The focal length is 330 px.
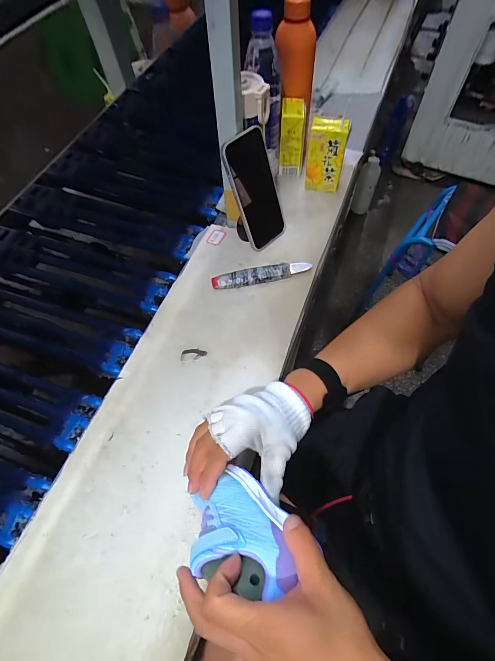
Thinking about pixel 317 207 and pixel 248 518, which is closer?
pixel 248 518

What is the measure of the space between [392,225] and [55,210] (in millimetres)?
1500

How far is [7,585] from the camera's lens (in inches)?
12.98

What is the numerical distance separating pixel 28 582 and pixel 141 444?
0.187m

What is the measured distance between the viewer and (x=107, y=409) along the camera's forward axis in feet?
1.465

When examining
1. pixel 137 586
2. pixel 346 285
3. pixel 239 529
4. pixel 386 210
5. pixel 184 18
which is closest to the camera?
pixel 239 529

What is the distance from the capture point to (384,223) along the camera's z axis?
67.21 inches

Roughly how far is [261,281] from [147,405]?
0.882 feet

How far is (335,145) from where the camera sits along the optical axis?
62.8 cm

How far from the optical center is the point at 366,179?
1.634 meters

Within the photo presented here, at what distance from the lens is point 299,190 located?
69.9cm

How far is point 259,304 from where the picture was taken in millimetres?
542

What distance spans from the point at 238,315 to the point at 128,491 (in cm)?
29.8

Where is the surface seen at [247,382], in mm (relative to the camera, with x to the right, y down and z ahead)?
(1, 80, 464)

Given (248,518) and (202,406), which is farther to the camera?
(202,406)

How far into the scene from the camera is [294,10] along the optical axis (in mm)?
597

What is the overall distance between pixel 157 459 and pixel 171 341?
0.179 metres

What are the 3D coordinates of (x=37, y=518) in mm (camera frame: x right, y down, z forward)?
(-252, 228, 368)

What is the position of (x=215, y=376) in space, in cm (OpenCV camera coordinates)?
(-4.5, 7.2, 47.2)

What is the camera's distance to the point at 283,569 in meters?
0.242

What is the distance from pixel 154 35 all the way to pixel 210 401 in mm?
618

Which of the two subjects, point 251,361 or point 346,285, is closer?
point 251,361

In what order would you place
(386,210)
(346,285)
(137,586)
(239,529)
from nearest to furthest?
(239,529)
(137,586)
(346,285)
(386,210)
